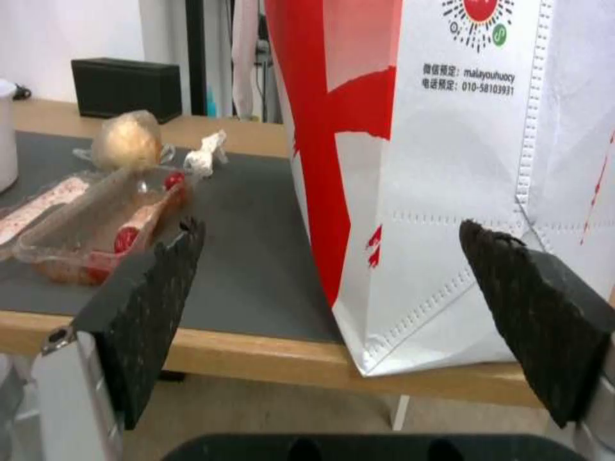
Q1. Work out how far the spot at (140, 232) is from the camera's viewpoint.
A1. 300 millimetres

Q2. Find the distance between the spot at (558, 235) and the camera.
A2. 209 millimetres

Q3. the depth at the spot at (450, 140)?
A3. 184 millimetres

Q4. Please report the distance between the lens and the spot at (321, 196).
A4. 229 millimetres

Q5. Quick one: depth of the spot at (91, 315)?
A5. 76 millimetres

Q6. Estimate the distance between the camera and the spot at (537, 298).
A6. 88 millimetres

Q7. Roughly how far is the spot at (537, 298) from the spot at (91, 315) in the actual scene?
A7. 119 millimetres

